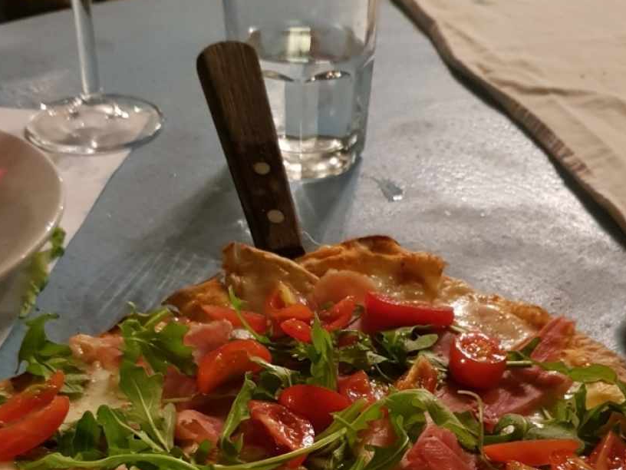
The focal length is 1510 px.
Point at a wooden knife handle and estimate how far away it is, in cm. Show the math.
Pixel: (251, 143)
Opposite edges: (219, 44), (284, 256)
Span in pixels = sqrt((284 - 219)**2 + (256 - 44)**2) = 222 px
Actual span ~ 10.2 cm
Distance from the camera = focal length * actual span / span in pixels = 1510 * 10.2 / 222 = 69.4 cm
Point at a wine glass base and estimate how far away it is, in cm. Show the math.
Pixel: (93, 124)
Opposite edges: (25, 130), (161, 118)
Span in pixels = sqrt((161 - 25)**2 + (130 - 118)**2) = 137 px
Actual span ~ 7.9 cm
Distance from the camera = focal length * actual span / span in pixels = 1510 * 7.9 / 137 = 87.1 cm
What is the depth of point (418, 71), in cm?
96.3
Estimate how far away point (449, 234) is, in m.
0.775
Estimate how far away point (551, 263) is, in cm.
75.0
